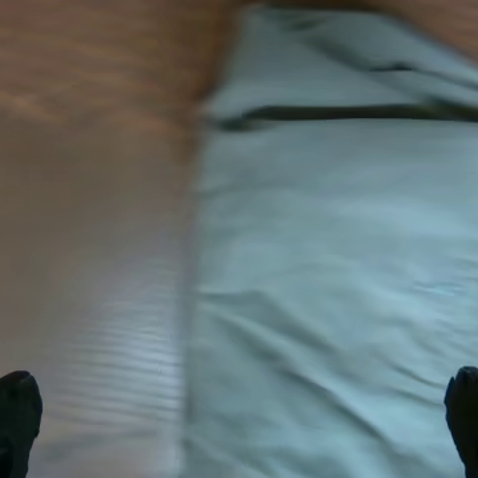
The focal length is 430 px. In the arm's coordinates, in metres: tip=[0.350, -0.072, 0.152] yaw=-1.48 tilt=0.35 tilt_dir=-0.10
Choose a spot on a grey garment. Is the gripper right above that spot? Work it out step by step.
Grey garment: at (425, 246)
Spot straight below the gripper: (224, 266)
Offset right in the image ≈ 0.121 m
Offset up in the image ≈ 0.012 m
Image right, in the arm's axes = (cos(yaw), sin(yaw)) = (cos(-1.48), sin(-1.48)) = (0.091, -0.996)
Image up, in the arm's axes = (-sin(yaw), cos(yaw)) = (0.996, 0.091)
Move = offset right × image right + offset up × image up = 0.121 × (0.091, -0.996) + 0.012 × (0.996, 0.091) = (0.023, -0.119) m
New position = tip + move = (0.350, -0.072) + (0.023, -0.119) = (0.373, -0.191) m
Distance to move = √(0.023² + (-0.119)²) = 0.121 m
Lined up (within 0.02 m)? 0.121 ≥ 0.02, so no
